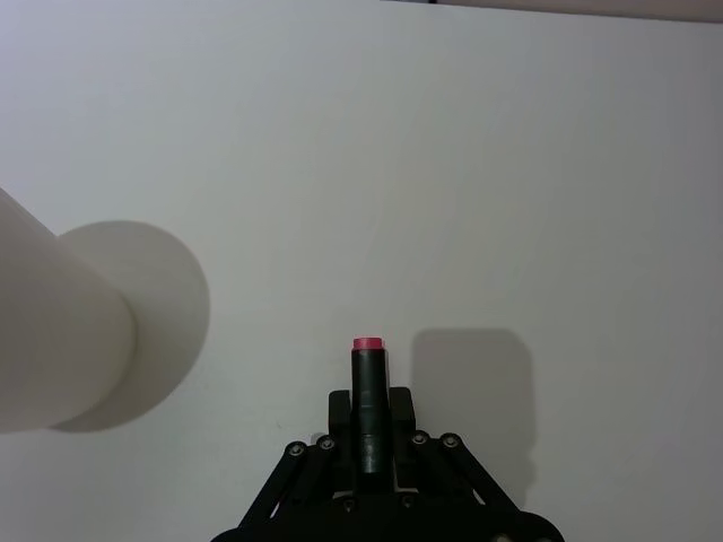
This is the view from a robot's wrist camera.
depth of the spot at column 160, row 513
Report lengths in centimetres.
18.1 centimetres or so.

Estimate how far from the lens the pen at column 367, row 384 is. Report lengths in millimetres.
Looks like 156 millimetres.

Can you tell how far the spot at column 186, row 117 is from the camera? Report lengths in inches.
Approximately 9.6 inches.

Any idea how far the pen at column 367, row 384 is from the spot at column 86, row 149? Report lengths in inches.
Looks like 7.9 inches.

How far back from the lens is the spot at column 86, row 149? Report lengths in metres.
That's 0.237 metres.

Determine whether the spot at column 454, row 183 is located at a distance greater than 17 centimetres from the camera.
yes

